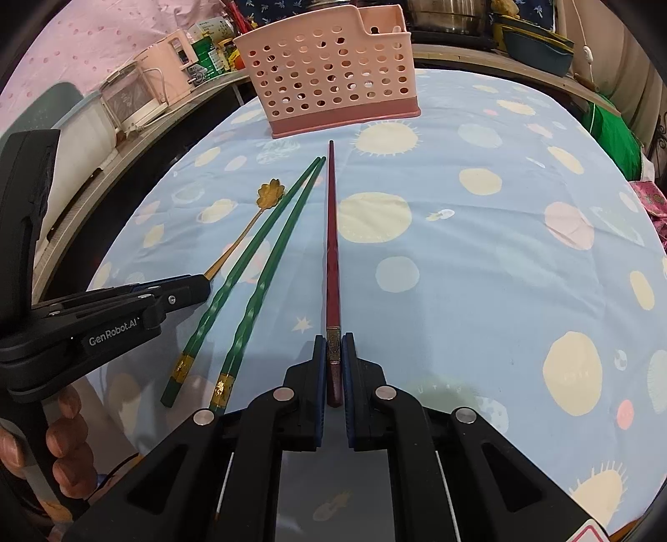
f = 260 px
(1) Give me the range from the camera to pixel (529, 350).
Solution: 0.100 m
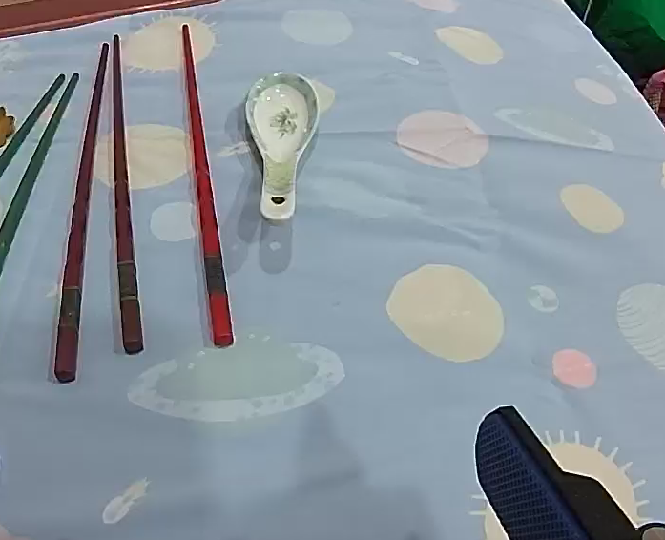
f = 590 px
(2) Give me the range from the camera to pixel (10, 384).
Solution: 0.192 m
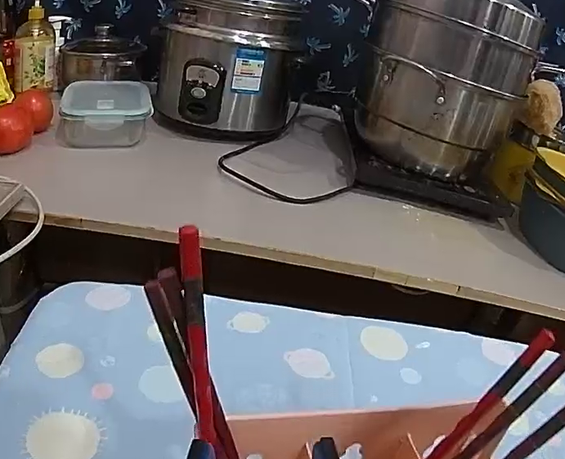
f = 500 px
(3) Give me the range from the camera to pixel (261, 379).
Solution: 0.451 m
